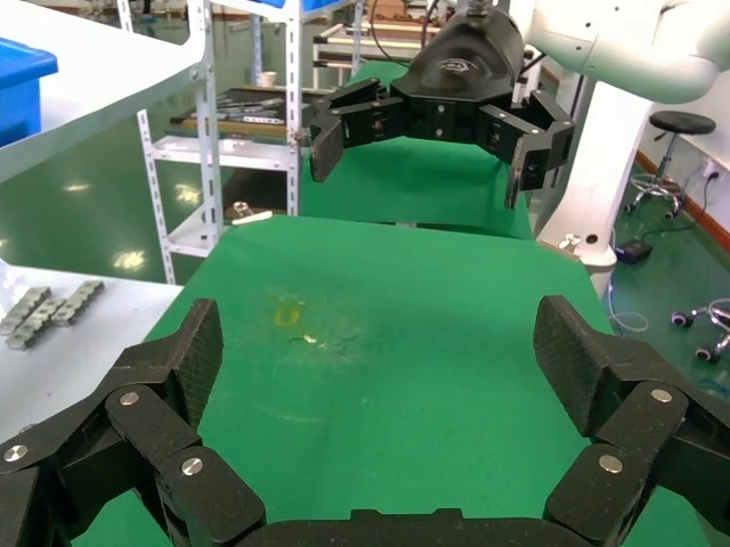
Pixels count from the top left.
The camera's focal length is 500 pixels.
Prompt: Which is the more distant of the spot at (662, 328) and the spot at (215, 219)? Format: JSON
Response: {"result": "spot at (662, 328)"}

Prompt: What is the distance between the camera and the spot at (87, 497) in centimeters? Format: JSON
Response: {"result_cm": 10}

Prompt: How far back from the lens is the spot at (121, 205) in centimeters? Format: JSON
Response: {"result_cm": 268}

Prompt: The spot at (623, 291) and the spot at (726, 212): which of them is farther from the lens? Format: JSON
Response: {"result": "spot at (726, 212)"}

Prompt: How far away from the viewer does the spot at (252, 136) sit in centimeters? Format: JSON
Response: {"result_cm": 161}

